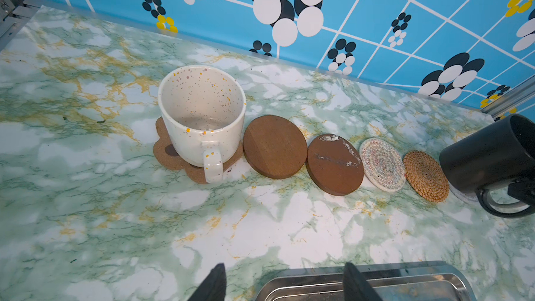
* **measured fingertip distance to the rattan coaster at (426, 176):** 42.5 centimetres
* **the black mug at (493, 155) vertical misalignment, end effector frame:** down 3.2 centimetres
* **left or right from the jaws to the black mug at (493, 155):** right
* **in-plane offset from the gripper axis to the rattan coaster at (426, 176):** right 29.4 centimetres and down 12.2 centimetres
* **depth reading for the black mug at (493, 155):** 27.8 centimetres
